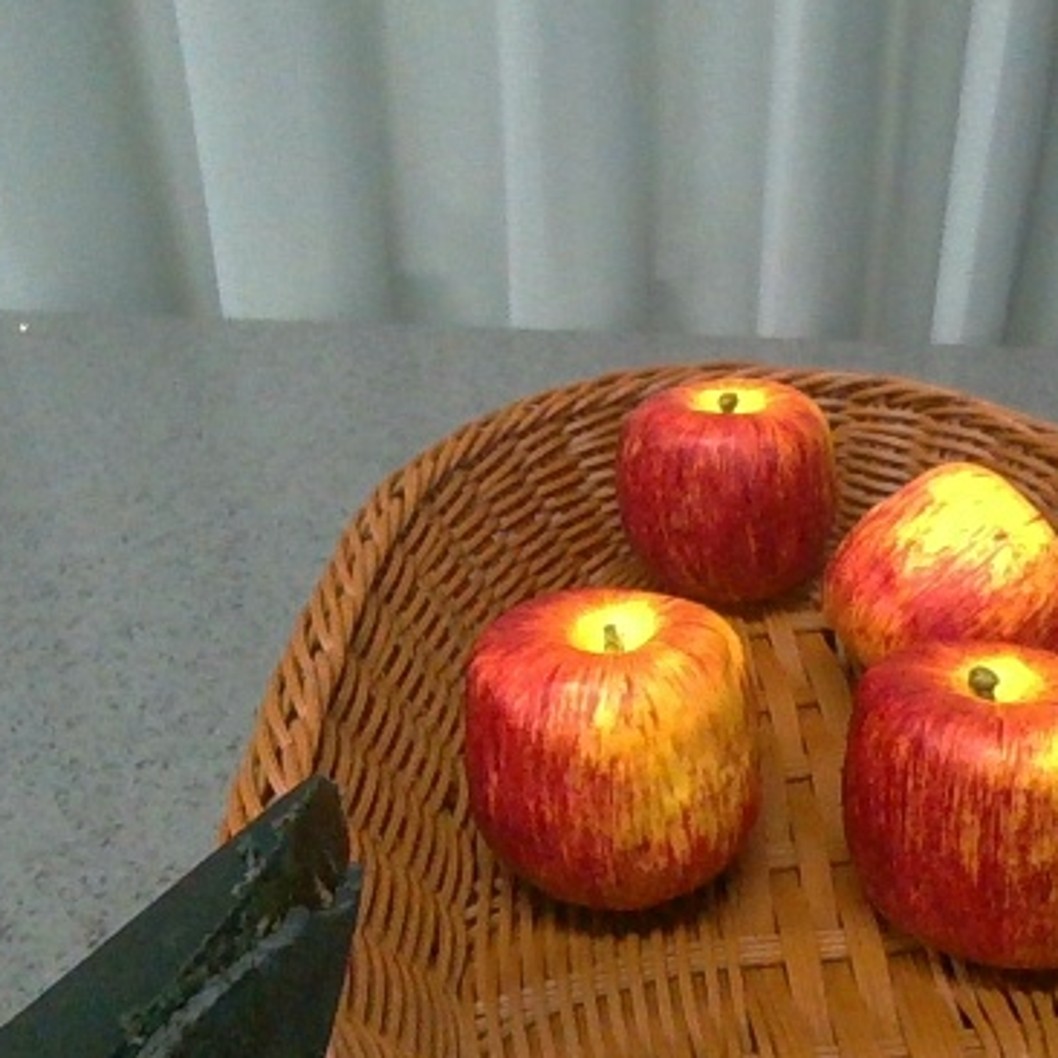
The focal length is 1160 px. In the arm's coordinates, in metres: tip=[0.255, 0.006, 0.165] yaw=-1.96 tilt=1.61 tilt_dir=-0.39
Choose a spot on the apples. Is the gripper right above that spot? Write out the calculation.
Apples: pixel (929, 579)
Where the gripper would land: below the image
Gap right in the image ≈ 0.050 m
Gap up in the image ≈ 0.173 m
Image right, in the arm's axes = (cos(yaw), sin(yaw)) = (cos(-1.96), sin(-1.96)) = (-0.379, -0.925)
Image up, in the arm's axes = (-sin(yaw), cos(yaw)) = (0.925, -0.379)
Move = gap right × image right + gap up × image up = 0.050 × (-0.379, -0.925) + 0.173 × (0.925, -0.379) = (0.141, -0.112) m
New position = tip + move = (0.255, 0.006) + (0.141, -0.112) = (0.396, -0.106) m
Distance to move = √(0.141² + (-0.112)²) = 0.180 m
Lined up (within 0.02 m)? 0.180 ≥ 0.02, so no
